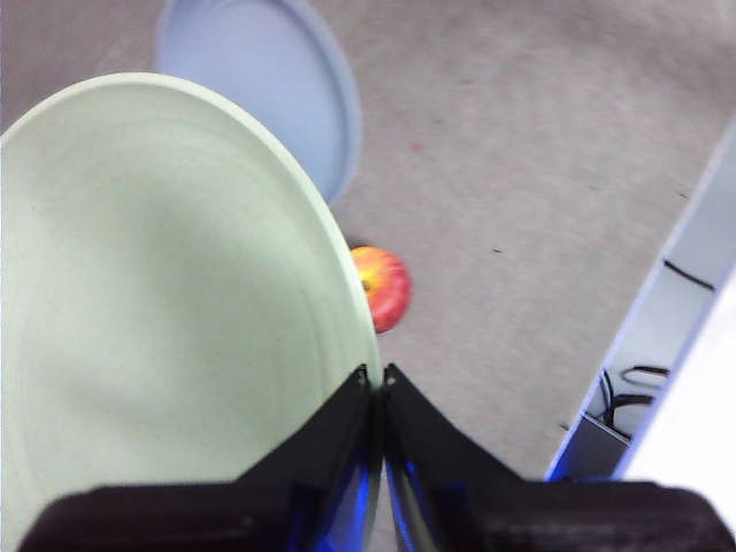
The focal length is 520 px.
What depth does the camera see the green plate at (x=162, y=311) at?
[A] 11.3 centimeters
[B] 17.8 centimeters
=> [B]
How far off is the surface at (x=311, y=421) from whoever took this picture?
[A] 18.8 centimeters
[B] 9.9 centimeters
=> [B]
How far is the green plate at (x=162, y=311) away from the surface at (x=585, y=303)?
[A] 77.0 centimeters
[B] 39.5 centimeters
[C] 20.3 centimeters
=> [B]
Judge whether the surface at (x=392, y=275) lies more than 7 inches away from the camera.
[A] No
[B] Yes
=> [B]
